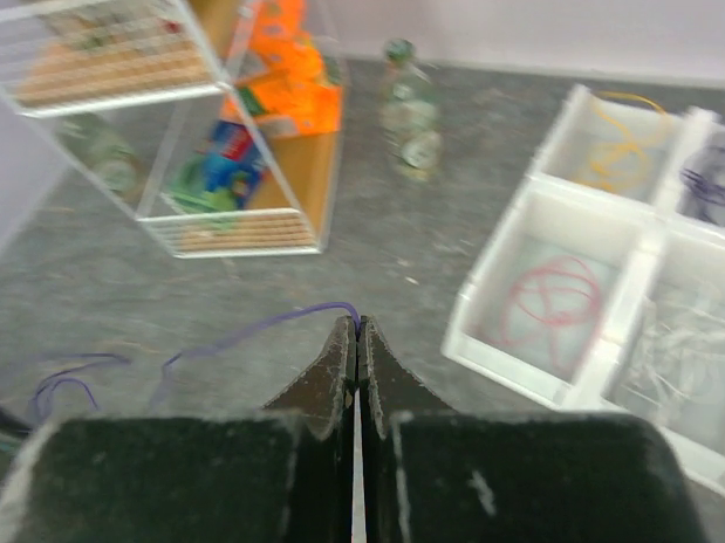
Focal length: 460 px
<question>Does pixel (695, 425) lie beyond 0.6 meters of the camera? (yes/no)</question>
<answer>No.</answer>
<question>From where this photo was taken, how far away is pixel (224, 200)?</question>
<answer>54.8 centimeters.</answer>
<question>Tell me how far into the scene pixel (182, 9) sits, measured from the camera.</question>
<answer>29.7 centimeters.</answer>
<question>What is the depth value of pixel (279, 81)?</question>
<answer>57.7 centimeters.</answer>
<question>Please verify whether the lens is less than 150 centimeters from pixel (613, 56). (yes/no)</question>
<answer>Yes.</answer>
